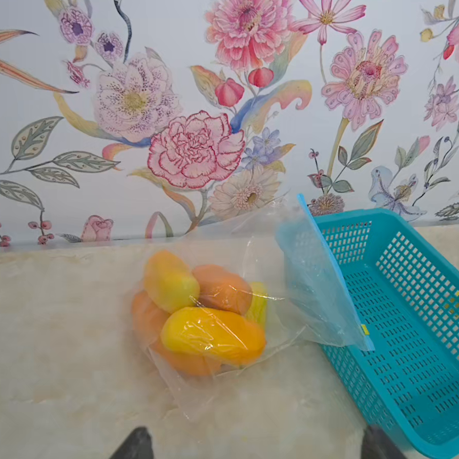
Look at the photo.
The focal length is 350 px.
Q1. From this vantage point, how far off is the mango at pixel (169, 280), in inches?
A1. 15.6 inches

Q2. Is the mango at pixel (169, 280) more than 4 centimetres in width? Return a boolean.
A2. True

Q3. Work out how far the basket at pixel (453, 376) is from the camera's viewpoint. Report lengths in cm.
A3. 52.0 centimetres

